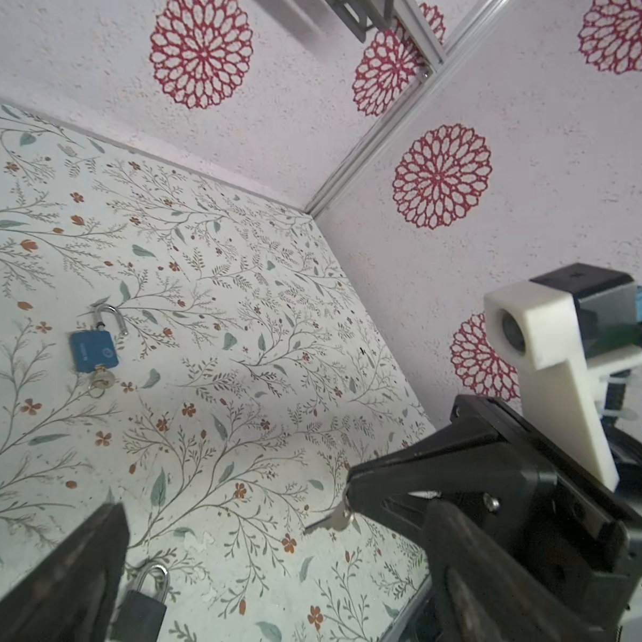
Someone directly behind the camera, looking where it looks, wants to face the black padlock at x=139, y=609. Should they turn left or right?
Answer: Left
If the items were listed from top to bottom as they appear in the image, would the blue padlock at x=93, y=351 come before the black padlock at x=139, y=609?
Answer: Yes
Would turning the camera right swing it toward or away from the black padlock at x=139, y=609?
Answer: Away from
